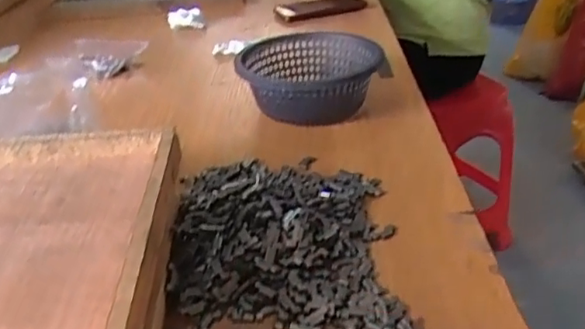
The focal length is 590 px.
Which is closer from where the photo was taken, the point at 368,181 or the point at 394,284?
the point at 394,284

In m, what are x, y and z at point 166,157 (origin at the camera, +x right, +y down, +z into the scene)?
(-0.096, -0.005, 0.448)

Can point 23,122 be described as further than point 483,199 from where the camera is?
No

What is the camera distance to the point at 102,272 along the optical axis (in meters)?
0.368

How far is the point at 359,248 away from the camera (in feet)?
1.549

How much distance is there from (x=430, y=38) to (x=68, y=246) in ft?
3.737

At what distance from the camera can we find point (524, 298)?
4.835 feet

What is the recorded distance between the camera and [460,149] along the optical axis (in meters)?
1.489

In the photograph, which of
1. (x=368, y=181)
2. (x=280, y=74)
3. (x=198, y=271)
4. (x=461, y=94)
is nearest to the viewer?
(x=198, y=271)

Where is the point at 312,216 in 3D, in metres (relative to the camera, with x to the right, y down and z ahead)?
(0.016, 0.042, 0.475)

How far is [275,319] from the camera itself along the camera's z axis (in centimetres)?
41.2

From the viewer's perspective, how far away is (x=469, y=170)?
63.12 inches

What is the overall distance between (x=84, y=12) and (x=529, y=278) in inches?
50.92

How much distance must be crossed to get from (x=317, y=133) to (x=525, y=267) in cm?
115.4

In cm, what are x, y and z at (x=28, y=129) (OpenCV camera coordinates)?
(-22.3, -3.0, 49.7)

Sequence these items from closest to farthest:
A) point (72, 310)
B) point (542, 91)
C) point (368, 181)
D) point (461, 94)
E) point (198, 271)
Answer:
1. point (72, 310)
2. point (198, 271)
3. point (368, 181)
4. point (461, 94)
5. point (542, 91)

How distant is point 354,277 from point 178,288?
0.132 m

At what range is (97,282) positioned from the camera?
0.361 m

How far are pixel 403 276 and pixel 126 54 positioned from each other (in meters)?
0.655

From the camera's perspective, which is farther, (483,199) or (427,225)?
(483,199)

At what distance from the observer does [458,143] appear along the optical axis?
147.2cm

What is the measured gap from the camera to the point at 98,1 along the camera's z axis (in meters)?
1.299

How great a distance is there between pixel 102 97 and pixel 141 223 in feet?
1.742
